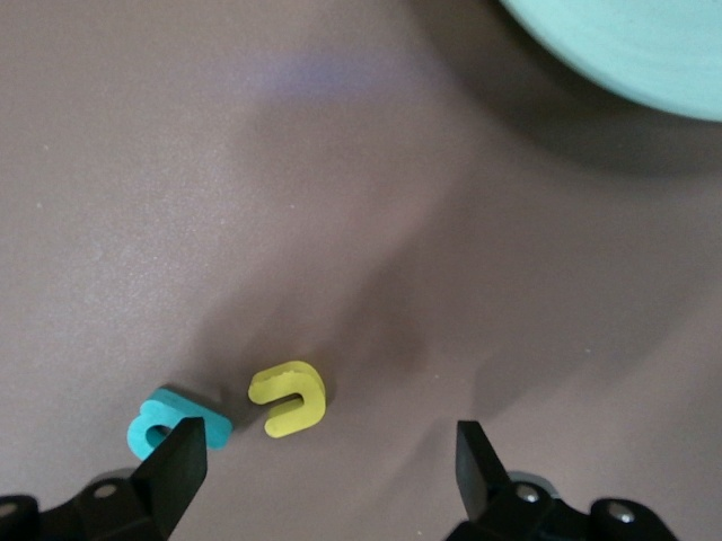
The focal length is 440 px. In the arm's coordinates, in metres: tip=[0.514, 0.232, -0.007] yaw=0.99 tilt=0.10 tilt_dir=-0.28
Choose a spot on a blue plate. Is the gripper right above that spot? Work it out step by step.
Blue plate: at (652, 51)
Spot straight below the gripper: (335, 429)
Error right in the image ~ 0.099 m
Error up in the image ~ 0.131 m
Image right, in the arm's axes = (cos(yaw), sin(yaw)) = (cos(0.99), sin(0.99)) = (0.549, 0.836)
Image up, in the arm's axes = (-sin(yaw), cos(yaw)) = (-0.836, 0.549)
Move = error right * image right + error up * image up = 0.099 * (0.549, 0.836) + 0.131 * (-0.836, 0.549) = (-0.055, 0.155) m
Goal = tip + move = (0.514, 0.232) + (-0.055, 0.155) = (0.459, 0.387) m
Distance to move = sqrt((-0.055)**2 + 0.155**2) = 0.164 m
Lined up (within 0.02 m)? 0.164 >= 0.02, so no
